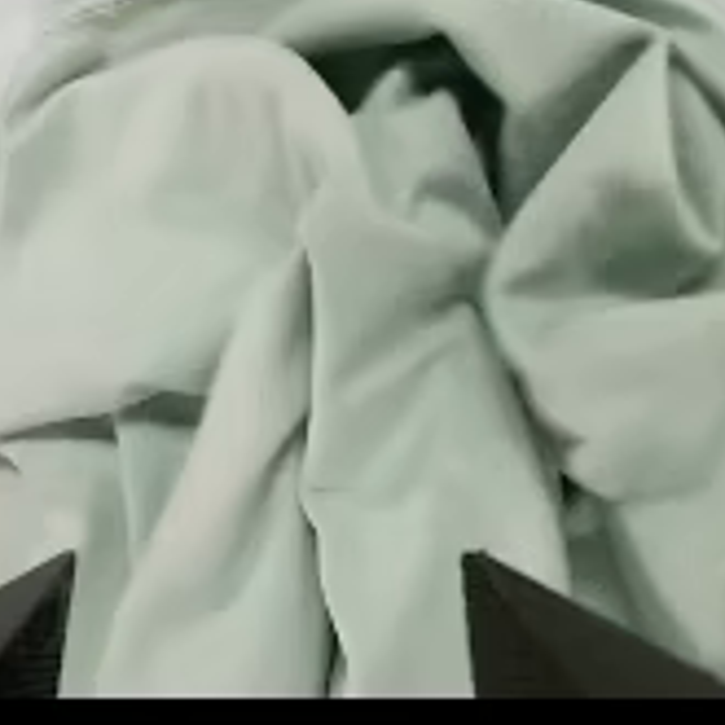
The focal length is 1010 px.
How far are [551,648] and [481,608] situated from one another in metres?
0.032

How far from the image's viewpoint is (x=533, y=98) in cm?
27.6

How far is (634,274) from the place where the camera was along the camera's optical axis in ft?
0.920

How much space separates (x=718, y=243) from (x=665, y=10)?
0.059 m

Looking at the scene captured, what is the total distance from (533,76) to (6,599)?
19.0 centimetres

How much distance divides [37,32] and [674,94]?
22.1cm

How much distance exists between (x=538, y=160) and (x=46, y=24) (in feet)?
0.612

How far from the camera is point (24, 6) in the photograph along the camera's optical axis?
0.358 meters

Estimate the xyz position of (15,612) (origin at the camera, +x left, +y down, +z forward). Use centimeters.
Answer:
(5.6, 4.0, 15.6)

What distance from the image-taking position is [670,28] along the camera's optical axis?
0.263 metres

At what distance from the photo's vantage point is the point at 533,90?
0.899ft

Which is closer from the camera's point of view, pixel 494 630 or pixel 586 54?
pixel 494 630

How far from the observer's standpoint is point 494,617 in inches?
7.06

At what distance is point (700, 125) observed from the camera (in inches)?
10.50

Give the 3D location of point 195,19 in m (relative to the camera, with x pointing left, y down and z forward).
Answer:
(0.055, -0.112, 0.328)

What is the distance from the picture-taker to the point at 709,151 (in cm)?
26.7

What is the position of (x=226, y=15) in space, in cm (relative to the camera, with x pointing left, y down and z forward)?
(4.4, -11.1, 32.3)

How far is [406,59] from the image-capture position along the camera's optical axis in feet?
0.977

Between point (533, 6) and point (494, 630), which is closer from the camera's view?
point (494, 630)
